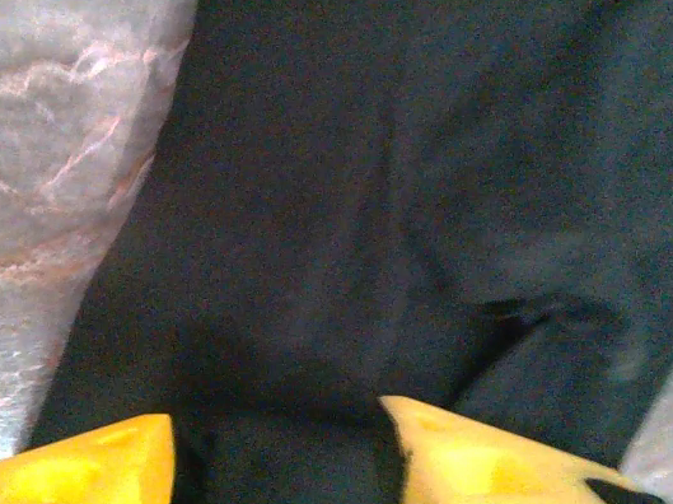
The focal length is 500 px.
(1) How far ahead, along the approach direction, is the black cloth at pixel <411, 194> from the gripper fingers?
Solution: Around 2.5 in
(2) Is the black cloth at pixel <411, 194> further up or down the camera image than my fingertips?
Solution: Up
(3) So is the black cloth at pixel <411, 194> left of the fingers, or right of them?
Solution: Right
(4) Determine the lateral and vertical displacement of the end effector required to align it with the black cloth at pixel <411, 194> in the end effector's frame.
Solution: Right: 1.5 in; up: 0.9 in
